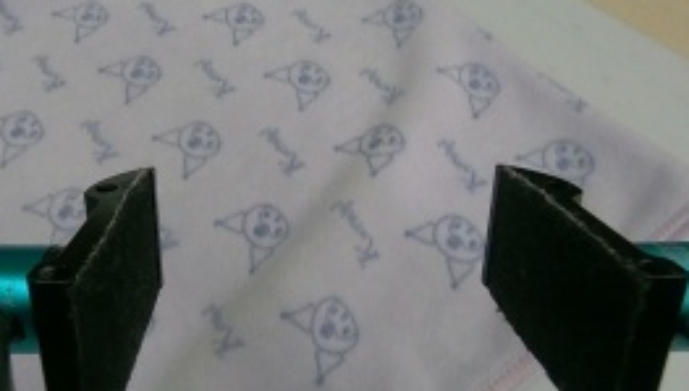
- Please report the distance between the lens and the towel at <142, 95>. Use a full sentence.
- The distance from the camera to the towel at <142, 95> is 0.252 m.
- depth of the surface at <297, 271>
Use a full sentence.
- From the lens, the surface at <297, 271> is about 0.215 m away.
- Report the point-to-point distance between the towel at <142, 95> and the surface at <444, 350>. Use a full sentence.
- The segment joining the towel at <142, 95> and the surface at <444, 350> has a length of 0.168 m.
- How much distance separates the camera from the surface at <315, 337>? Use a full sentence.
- The distance from the camera to the surface at <315, 337> is 0.204 m.
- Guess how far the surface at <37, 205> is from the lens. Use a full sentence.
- The surface at <37, 205> lies at roughly 0.216 m from the camera.
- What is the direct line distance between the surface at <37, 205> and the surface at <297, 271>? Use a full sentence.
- The estimated distance from the surface at <297, 271> to the surface at <37, 205> is 0.108 m.
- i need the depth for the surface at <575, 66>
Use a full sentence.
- The distance from the camera to the surface at <575, 66> is 0.287 m.
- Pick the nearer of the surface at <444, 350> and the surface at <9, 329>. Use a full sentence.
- Of the surface at <444, 350> and the surface at <9, 329>, nearest the camera position is the surface at <9, 329>.
